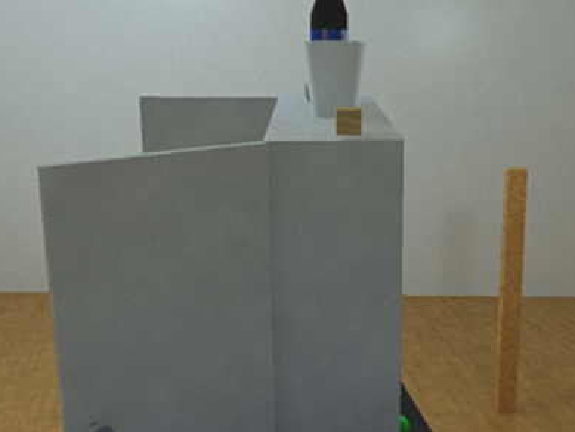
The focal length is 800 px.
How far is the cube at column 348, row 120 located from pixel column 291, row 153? 0.082 metres
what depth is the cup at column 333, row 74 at 1.061 metres
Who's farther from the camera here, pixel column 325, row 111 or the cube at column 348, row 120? pixel column 325, row 111
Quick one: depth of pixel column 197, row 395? 0.905 metres
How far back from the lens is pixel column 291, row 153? 0.898 metres
